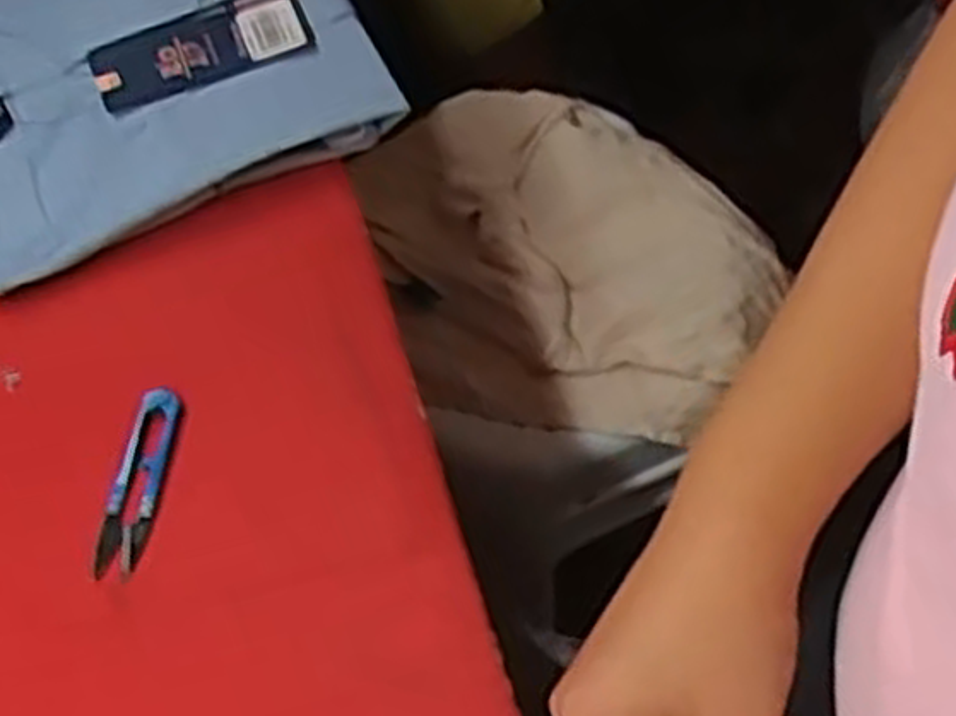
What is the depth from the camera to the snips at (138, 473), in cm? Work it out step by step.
Edges: (167, 387), (112, 575)
Real size across the line of sight ≈ 9.7 cm
Size in the image = √((167 − 112)² + (575 − 387)²) = 196 px
Focal length ≈ 1290 px
Distance = focal length × real size / size in the image = 1290 × 9.7 / 196 = 63.8 cm
